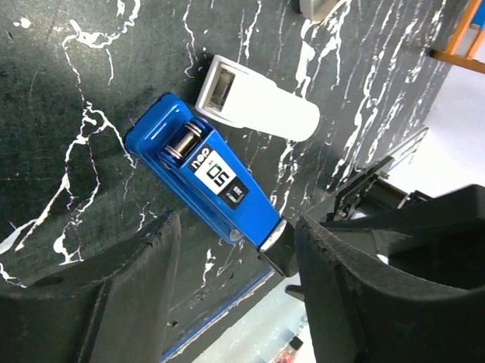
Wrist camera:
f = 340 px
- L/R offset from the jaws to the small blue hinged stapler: 2.6 cm to the left
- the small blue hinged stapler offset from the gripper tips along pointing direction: 2.4 cm
